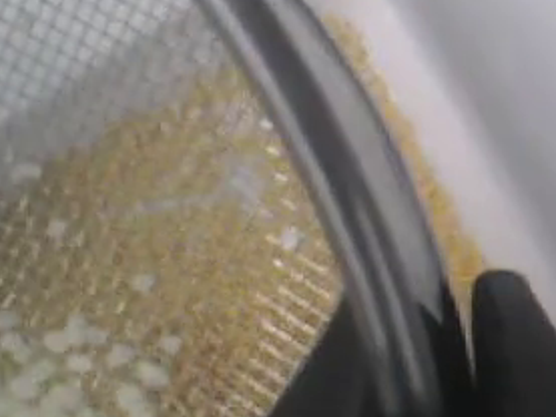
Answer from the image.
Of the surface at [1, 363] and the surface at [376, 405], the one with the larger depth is the surface at [1, 363].
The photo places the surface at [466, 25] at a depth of 22.2 centimetres.
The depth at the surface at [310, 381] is 9.8 centimetres.
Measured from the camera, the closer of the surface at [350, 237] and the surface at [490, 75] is the surface at [350, 237].
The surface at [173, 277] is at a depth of 15.5 centimetres.
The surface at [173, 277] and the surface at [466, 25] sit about 10.3 centimetres from each other.
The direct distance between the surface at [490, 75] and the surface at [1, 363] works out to 11.8 centimetres.
